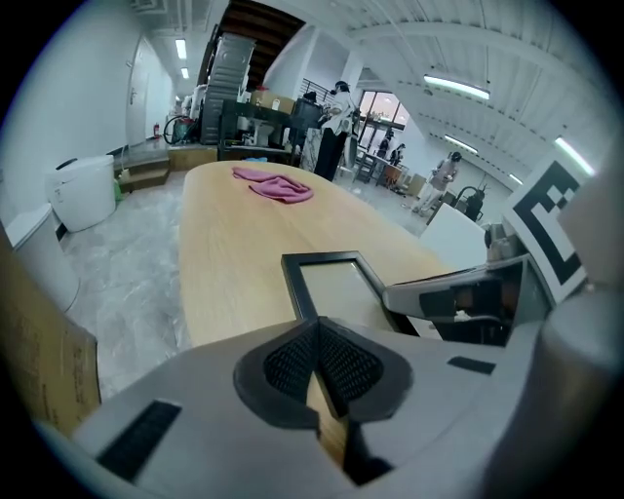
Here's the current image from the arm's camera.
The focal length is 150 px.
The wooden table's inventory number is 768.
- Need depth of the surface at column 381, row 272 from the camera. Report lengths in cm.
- 20.3cm.
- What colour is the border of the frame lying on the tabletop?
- Black
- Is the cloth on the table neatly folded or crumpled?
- It is lying loosely crumpled on the table.
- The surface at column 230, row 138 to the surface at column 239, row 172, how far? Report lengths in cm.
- 223.3cm.
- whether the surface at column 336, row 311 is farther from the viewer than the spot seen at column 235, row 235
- No.
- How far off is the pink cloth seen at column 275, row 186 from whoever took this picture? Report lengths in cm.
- 31.6cm.
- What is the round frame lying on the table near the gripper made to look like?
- The frame near the gripper isn't round; it is rectangular with a black border.
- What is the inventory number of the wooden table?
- 768
